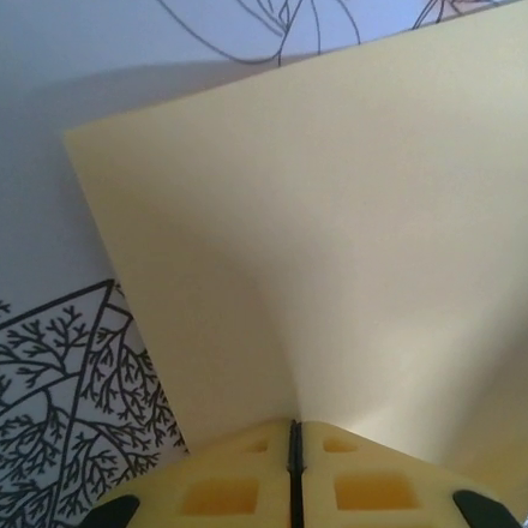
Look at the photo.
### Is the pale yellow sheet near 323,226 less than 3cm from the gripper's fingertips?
No

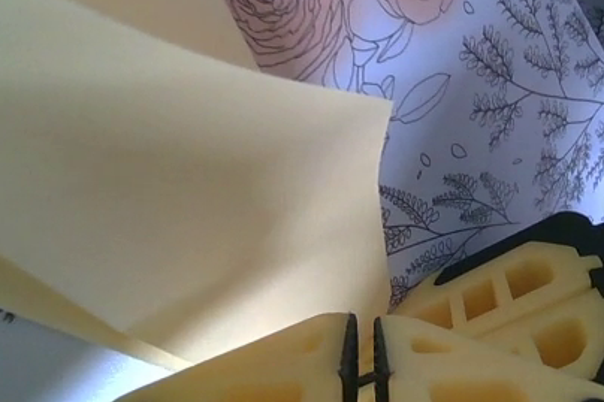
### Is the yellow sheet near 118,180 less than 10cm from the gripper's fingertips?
Yes

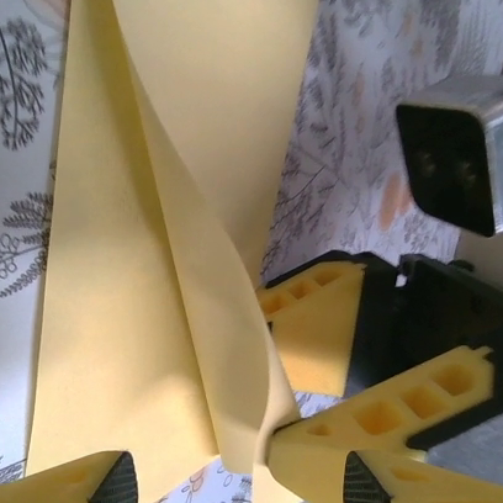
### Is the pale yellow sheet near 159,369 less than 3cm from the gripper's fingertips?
No

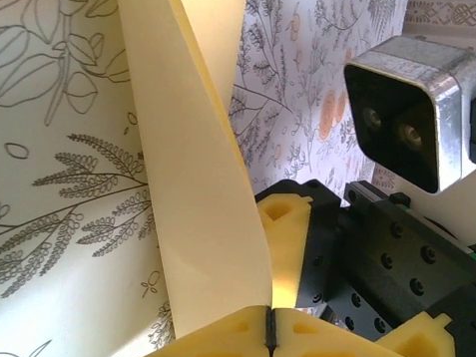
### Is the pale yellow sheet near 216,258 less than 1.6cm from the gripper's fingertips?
No

